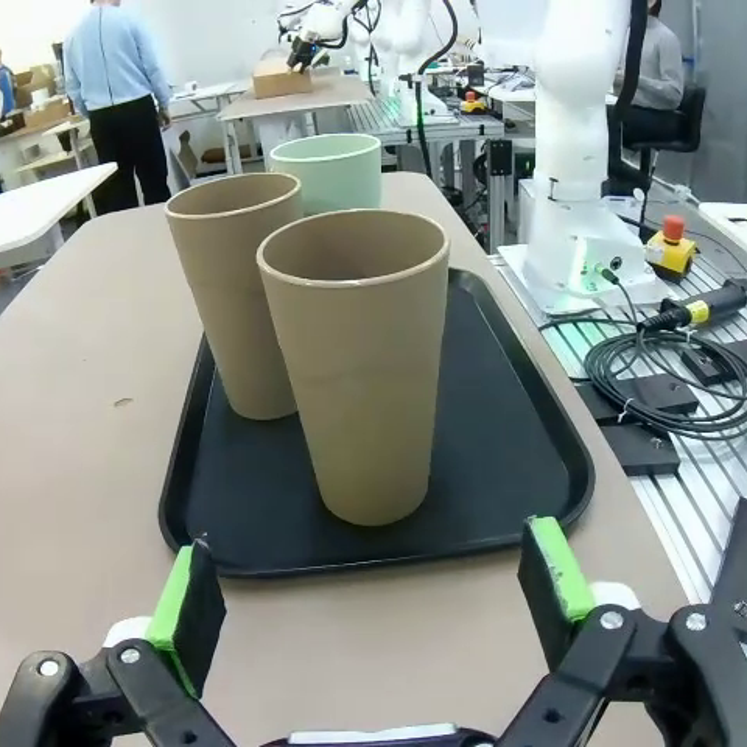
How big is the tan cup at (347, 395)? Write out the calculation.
Real size ≈ 17.1 cm
Endpoints: (342, 519), (355, 210)
Size in the image = √((355 − 342)² + (519 − 210)²) = 309 px
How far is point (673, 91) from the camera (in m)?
2.145
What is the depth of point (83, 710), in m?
0.084
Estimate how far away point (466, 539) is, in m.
0.298
